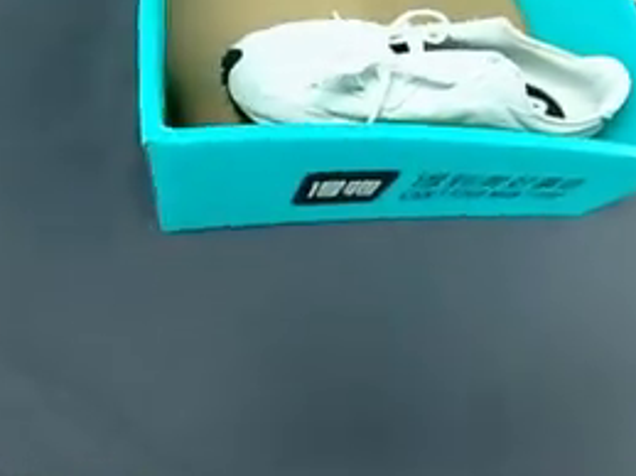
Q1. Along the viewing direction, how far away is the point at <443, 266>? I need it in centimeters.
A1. 38.6

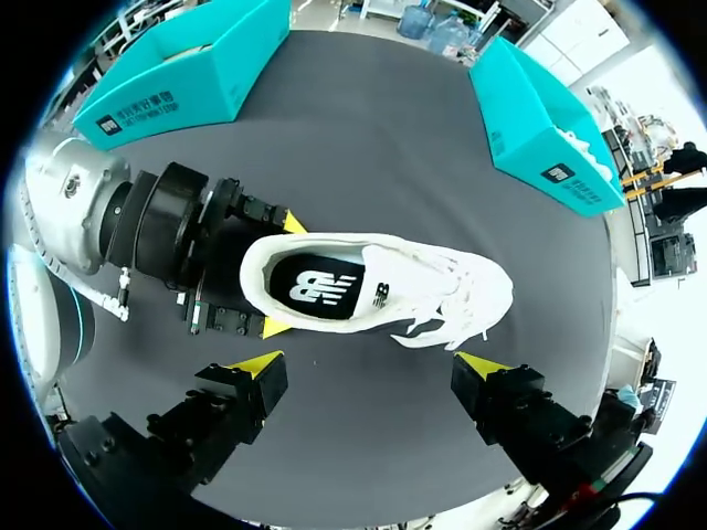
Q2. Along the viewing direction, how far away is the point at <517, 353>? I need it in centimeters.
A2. 30.1

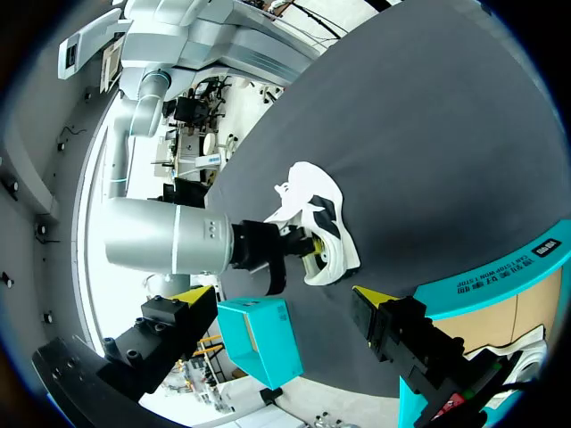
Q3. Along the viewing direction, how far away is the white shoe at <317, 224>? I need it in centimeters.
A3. 35.6

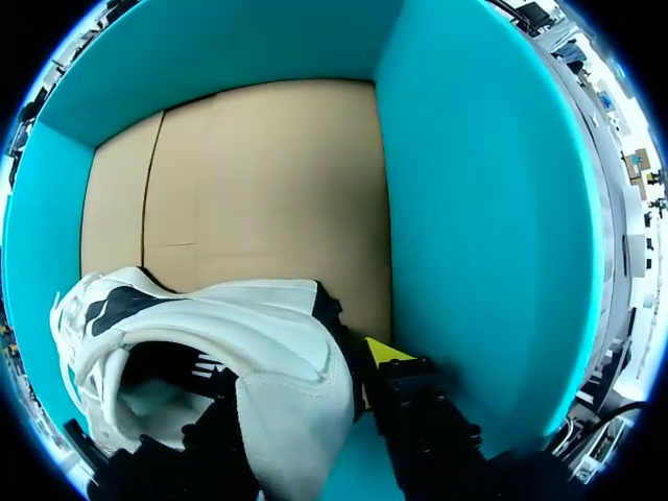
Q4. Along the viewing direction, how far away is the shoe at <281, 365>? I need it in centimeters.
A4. 6.5

